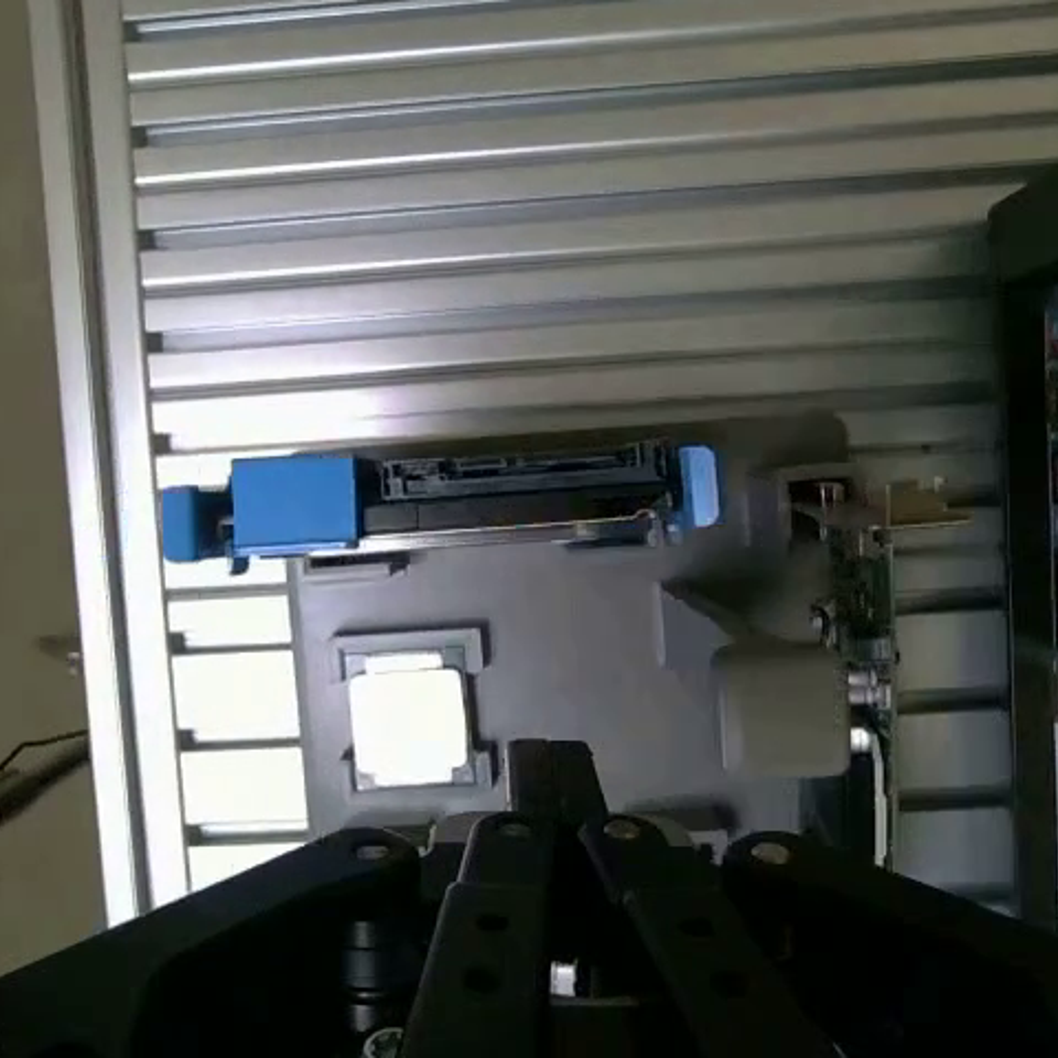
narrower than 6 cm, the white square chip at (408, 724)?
Yes
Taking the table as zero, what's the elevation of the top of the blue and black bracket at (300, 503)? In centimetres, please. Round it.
Approximately 17 cm
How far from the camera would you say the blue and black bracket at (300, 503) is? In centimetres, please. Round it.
Approximately 18 cm
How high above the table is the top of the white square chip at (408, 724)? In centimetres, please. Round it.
Approximately 2 cm
